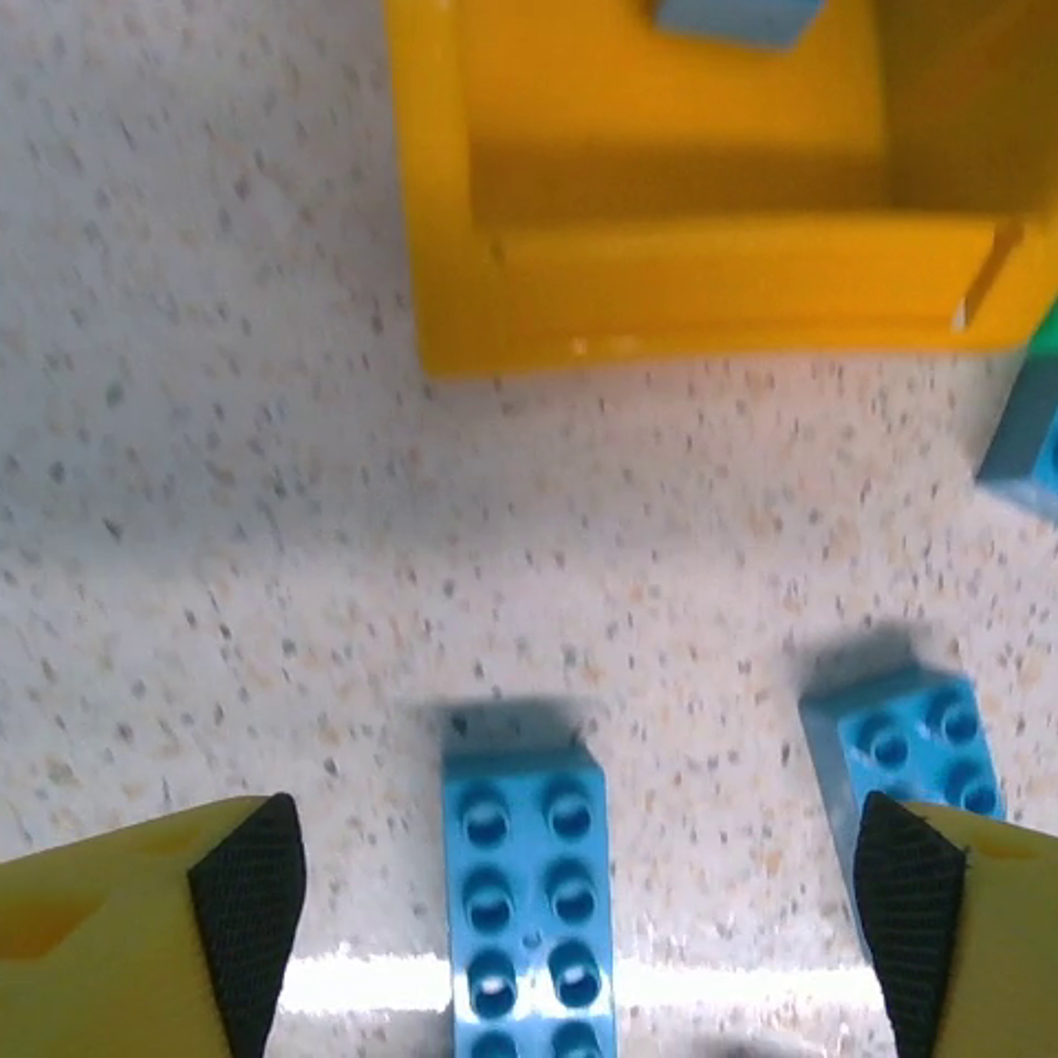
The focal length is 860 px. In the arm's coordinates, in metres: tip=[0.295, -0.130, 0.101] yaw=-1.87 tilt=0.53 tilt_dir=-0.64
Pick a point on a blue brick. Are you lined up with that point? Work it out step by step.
Blue brick: at (527, 814)
Spot straight below the gripper: (500, 699)
Gap right in the image ≈ 0.004 m
Gap up in the image ≈ -0.019 m
Image right, in the arm's axes = (cos(yaw), sin(yaw)) = (cos(-1.87), sin(-1.87)) = (-0.295, -0.956)
Image up, in the arm's axes = (-sin(yaw), cos(yaw)) = (0.956, -0.295)
Move = gap right × image right + gap up × image up = 0.004 × (-0.295, -0.956) + (-0.019) × (0.956, -0.295) = (-0.019, 0.002) m
Target = tip + move = (0.295, -0.130) + (-0.019, 0.002) = (0.276, -0.128) m
Distance to move = √((-0.019)² + 0.002²) = 0.019 m
Lined up (within 0.02 m)? 0.019 < 0.02, so yes
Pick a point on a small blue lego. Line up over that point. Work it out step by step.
Small blue lego: at (900, 732)
Spot straight below the gripper: (500, 699)
Gap right in the image ≈ 0.078 m
Gap up in the image ≈ -0.004 m
Image right, in the arm's axes = (cos(yaw), sin(yaw)) = (cos(-1.87), sin(-1.87)) = (-0.295, -0.956)
Image up, in the arm's axes = (-sin(yaw), cos(yaw)) = (0.956, -0.295)
Move = gap right × image right + gap up × image up = 0.078 × (-0.295, -0.956) + (-0.004) × (0.956, -0.295) = (-0.027, -0.073) m
Target = tip + move = (0.295, -0.130) + (-0.027, -0.073) = (0.268, -0.203) m
Distance to move = √((-0.027)² + (-0.073)²) = 0.078 m
Lined up before the move (within 0.02 m)? 0.078 ≥ 0.02, so no
